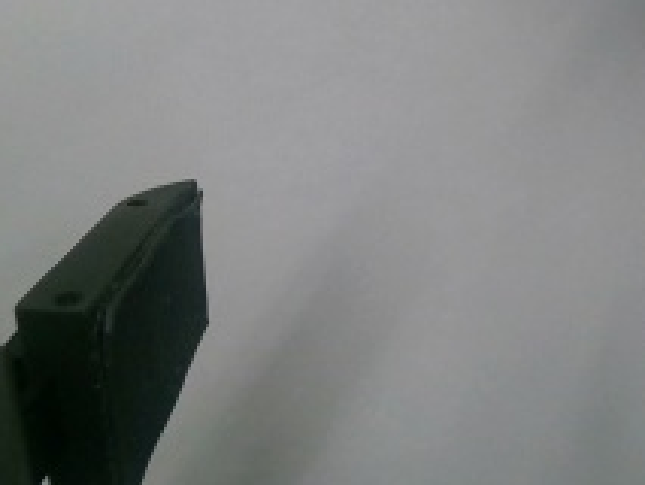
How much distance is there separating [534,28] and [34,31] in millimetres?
157

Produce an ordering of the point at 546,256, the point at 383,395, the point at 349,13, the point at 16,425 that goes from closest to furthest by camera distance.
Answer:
the point at 16,425 → the point at 383,395 → the point at 546,256 → the point at 349,13

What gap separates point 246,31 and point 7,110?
70mm

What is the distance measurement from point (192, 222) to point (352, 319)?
0.072 meters

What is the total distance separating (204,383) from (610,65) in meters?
0.168

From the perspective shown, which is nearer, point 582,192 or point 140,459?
point 140,459

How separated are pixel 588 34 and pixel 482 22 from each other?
0.039 metres

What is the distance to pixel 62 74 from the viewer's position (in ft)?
0.598

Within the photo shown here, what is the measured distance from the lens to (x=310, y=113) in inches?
7.43

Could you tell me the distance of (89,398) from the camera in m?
0.072

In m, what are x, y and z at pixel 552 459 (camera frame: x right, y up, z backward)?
(0.054, -0.051, -0.153)

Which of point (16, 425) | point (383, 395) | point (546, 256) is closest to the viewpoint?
point (16, 425)

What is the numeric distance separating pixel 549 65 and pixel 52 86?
0.499 ft

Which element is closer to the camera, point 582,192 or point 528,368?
point 528,368

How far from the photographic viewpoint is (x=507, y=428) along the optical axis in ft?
0.508

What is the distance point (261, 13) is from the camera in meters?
0.203

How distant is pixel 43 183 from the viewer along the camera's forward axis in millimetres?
167

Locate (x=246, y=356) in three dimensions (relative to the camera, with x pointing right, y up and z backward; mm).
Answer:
(-17, -26, -154)

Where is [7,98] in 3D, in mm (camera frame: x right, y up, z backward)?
(-82, 38, -176)

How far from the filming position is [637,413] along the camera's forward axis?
0.162 m

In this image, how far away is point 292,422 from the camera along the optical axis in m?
0.149

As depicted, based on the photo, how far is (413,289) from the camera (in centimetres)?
16.8

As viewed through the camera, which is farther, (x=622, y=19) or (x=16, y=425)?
(x=622, y=19)
